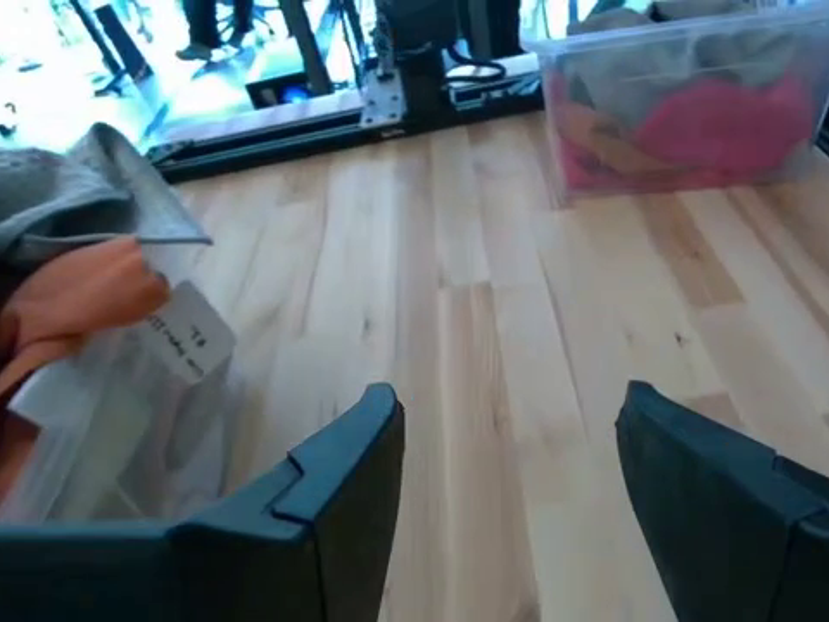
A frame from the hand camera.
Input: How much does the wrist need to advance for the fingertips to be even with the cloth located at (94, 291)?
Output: 12.5 cm.
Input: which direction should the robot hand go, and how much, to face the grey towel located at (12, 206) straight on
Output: 22.7 cm left, then 1.4 cm up.
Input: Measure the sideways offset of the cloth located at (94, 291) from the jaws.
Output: 16.3 cm left.
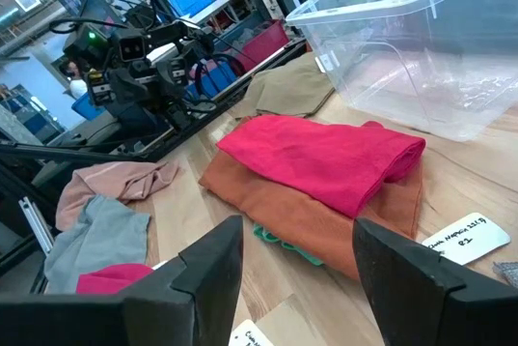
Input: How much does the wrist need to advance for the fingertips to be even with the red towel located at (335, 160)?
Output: 19.4 cm.
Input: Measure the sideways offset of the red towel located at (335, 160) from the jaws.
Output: 5.3 cm right.
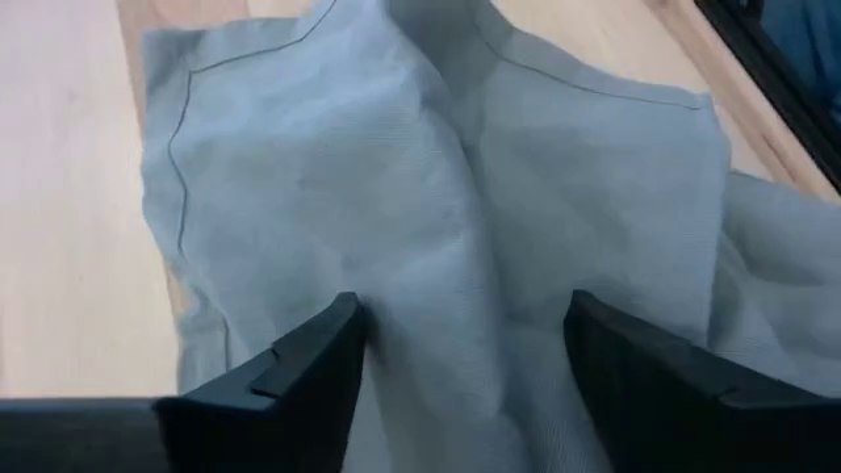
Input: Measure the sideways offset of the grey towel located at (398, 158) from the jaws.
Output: 1.6 cm left.
